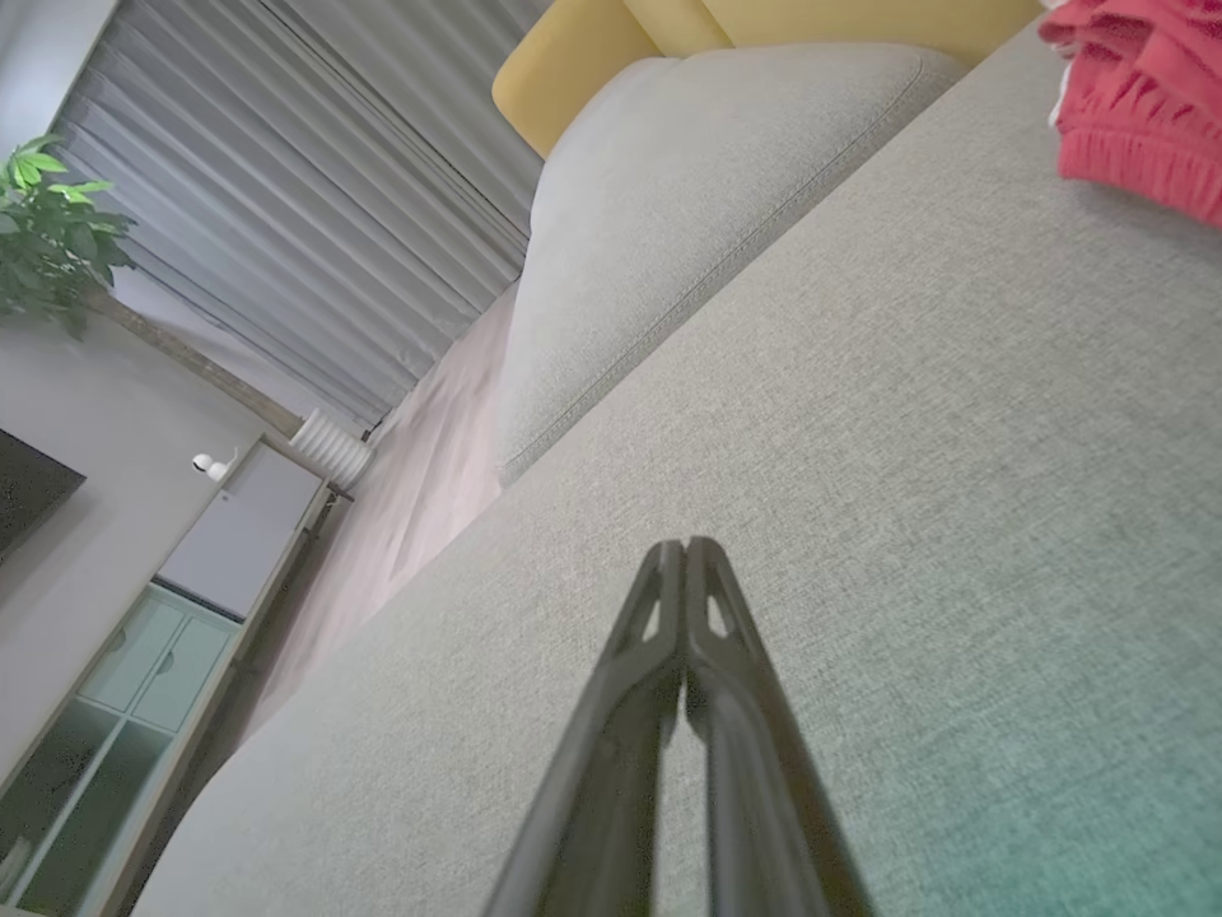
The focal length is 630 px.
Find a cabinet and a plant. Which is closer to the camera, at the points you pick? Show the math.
Cabinet: pixel (169, 637), depth ≈ 198.8 cm
Plant: pixel (21, 229), depth ≈ 230.7 cm
Compare the depths: 198.8 < 230.7
Closer: cabinet
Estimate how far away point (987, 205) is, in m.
0.221
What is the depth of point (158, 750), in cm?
184.0
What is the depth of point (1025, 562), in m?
0.137
